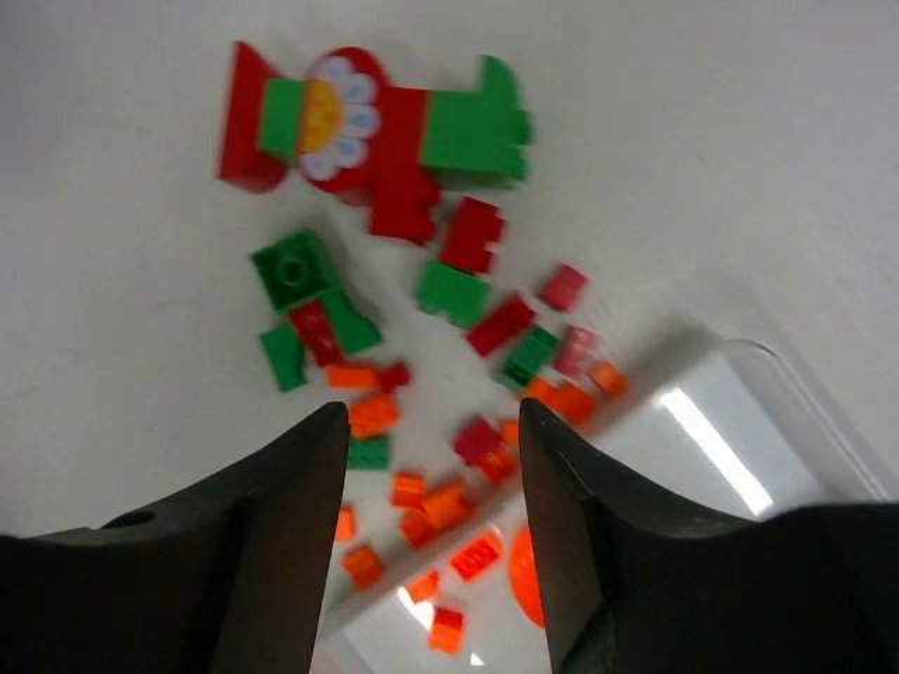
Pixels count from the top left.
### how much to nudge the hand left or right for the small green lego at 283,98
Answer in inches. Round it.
3in to the left.

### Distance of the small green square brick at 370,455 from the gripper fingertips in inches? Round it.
Around 6in.

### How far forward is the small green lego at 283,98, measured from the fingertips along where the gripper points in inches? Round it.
Around 6in.

